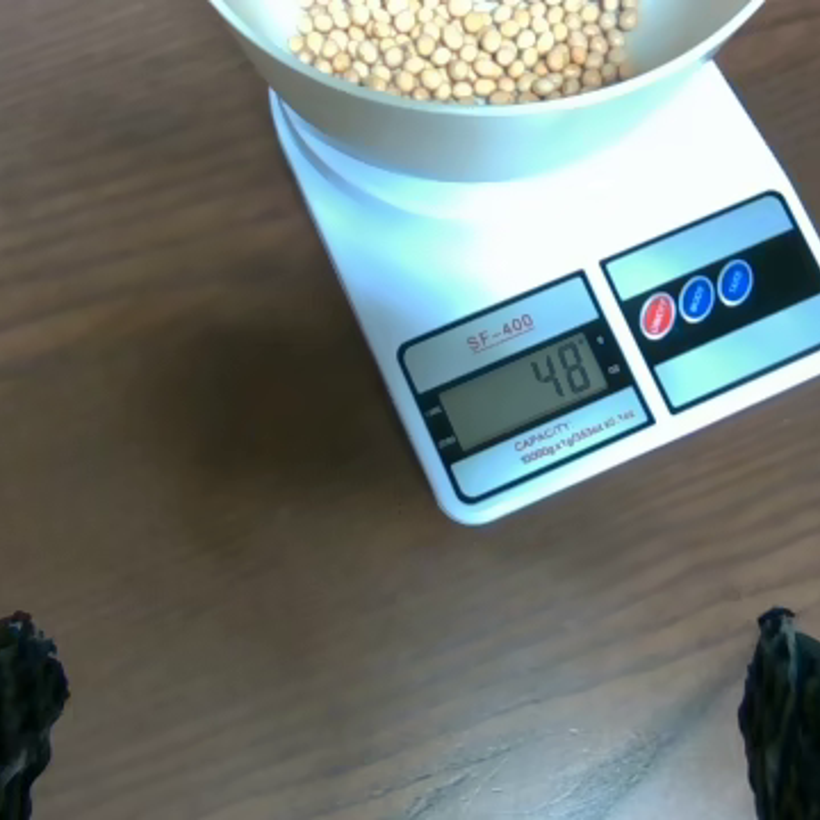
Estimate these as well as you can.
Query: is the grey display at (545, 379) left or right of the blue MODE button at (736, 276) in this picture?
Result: left
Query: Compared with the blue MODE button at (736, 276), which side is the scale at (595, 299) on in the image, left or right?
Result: left
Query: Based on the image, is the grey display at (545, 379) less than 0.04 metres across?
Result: yes
